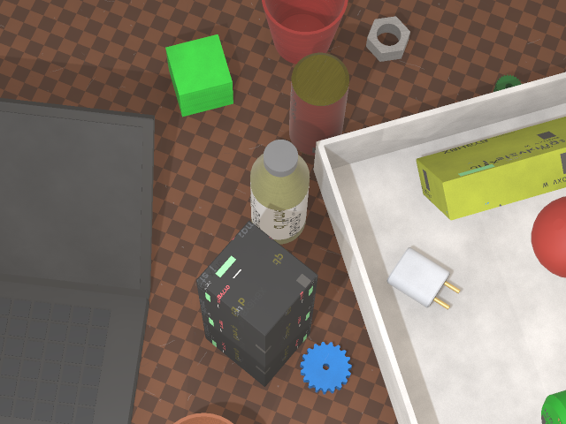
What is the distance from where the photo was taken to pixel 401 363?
4.285 ft

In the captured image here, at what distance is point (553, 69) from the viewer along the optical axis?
55.55 inches

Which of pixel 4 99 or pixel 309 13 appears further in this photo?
pixel 309 13

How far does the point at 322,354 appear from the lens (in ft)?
4.264

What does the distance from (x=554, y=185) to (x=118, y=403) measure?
1.483ft

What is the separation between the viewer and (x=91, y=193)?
1.245m

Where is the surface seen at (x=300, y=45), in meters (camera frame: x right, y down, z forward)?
(0.017, -0.163, 1.348)

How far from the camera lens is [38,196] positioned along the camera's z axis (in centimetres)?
125.2

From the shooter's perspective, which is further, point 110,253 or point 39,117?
point 110,253

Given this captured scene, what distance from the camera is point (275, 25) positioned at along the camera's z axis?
132.2 centimetres

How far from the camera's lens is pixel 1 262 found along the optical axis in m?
1.303

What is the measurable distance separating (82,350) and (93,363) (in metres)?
0.016

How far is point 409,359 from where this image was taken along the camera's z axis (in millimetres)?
1307

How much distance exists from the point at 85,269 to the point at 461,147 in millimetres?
381

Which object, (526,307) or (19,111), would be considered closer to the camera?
(19,111)

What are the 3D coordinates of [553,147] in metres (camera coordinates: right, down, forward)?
(0.252, -0.061, 1.287)

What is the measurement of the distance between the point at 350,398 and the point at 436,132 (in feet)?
0.906

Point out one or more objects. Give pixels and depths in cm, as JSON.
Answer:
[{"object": "gear", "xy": [321, 374], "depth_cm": 129.3}, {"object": "nut", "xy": [390, 27], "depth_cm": 141.1}]
